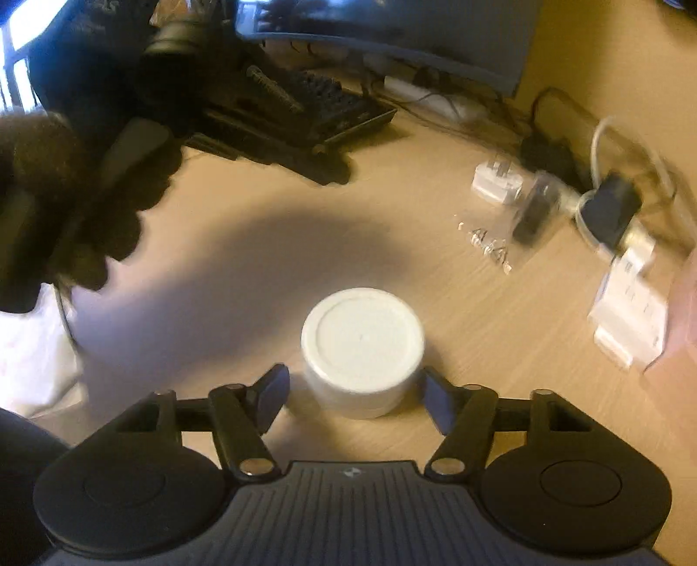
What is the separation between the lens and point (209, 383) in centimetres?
17.6

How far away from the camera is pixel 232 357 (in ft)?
0.615

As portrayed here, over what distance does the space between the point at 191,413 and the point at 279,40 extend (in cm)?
70.0

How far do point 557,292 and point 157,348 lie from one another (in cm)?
29.6

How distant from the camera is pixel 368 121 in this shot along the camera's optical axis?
331mm

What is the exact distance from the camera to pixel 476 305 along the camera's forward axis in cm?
21.5

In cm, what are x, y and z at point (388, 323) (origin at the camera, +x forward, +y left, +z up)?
(13.2, -1.5, -1.2)

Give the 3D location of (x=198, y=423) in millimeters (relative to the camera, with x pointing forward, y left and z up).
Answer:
(83, 45, -38)

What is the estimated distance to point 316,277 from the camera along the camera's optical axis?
22.8cm

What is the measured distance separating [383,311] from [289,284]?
10.5 centimetres

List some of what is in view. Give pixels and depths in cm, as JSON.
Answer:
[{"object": "white round jar", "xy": [363, 348], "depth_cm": 12.6}]

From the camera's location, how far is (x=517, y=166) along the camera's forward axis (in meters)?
0.346

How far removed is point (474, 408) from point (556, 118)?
1.504ft

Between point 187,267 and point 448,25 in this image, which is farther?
point 448,25

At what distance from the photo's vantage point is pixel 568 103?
31.4 cm

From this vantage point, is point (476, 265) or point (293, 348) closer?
point (293, 348)

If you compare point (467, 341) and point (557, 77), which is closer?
point (467, 341)

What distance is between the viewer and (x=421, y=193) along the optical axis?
0.295 metres
